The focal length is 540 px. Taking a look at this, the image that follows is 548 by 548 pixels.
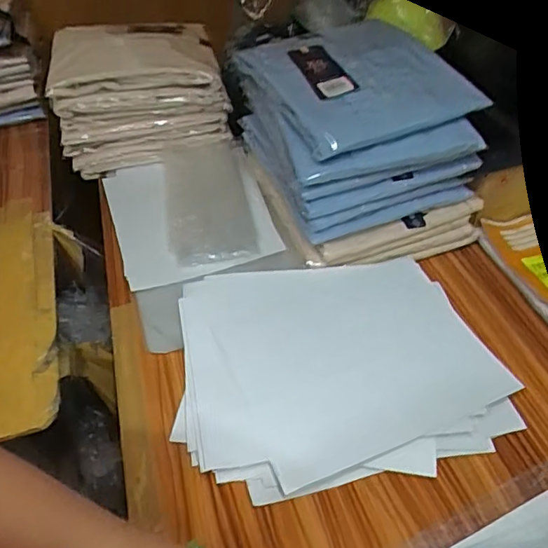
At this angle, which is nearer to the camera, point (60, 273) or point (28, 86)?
point (60, 273)

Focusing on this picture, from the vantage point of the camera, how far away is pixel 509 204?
0.715 metres

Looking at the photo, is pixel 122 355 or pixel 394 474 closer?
pixel 394 474

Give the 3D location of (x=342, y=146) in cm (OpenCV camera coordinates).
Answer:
(7.2, -13.5, 57.4)

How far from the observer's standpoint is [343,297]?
605 millimetres

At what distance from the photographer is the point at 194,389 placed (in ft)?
1.833

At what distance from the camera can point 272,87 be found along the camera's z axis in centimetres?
64.8

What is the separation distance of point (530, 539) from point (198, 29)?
895 mm

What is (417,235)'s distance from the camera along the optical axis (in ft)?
2.197

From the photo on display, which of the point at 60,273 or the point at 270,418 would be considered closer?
the point at 270,418

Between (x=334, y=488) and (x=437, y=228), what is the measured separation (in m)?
0.342

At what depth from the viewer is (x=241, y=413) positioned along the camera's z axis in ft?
1.744

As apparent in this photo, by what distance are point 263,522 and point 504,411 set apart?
0.824ft

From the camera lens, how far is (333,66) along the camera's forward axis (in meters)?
0.649

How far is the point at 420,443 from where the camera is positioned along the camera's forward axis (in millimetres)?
504

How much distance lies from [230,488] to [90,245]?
0.459m

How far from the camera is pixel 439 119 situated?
23.56 inches

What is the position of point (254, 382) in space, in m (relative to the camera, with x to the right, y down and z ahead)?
(-0.020, 0.110, 0.553)

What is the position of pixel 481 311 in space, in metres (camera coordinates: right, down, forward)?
(0.242, 0.044, 0.634)

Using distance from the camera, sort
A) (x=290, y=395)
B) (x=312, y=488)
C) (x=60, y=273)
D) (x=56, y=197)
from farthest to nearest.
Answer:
(x=56, y=197) > (x=60, y=273) > (x=290, y=395) > (x=312, y=488)

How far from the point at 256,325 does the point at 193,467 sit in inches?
6.39

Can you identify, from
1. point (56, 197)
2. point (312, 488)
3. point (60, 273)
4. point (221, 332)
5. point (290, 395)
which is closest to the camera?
point (312, 488)

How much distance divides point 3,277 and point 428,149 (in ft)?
1.919
